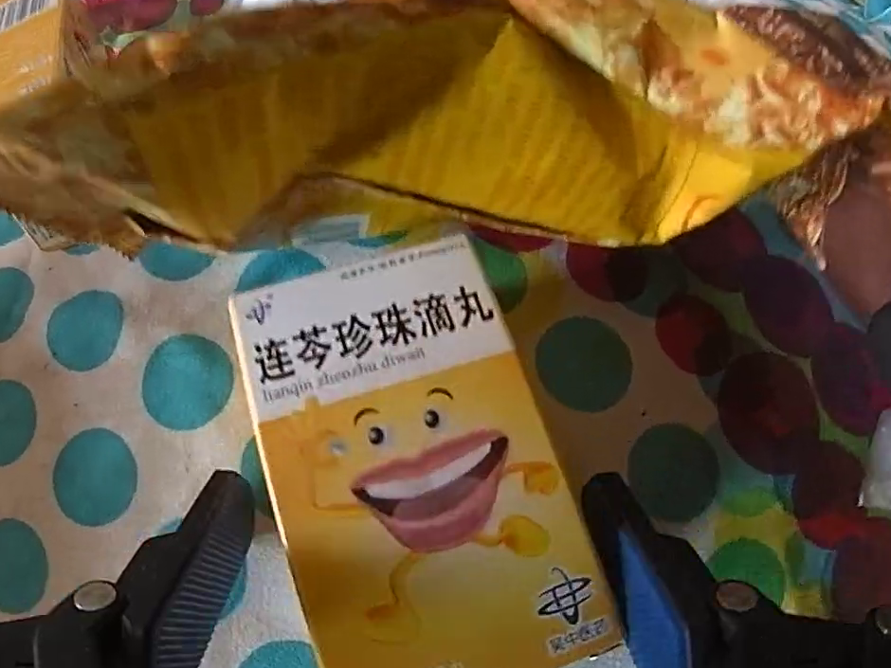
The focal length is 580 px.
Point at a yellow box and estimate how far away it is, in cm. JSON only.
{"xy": [448, 576], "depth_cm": 9.0}
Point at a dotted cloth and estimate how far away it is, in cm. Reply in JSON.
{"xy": [27, 413], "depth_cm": 12.8}
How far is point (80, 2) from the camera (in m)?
0.147
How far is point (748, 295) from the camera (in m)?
0.149
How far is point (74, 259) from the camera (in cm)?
14.9
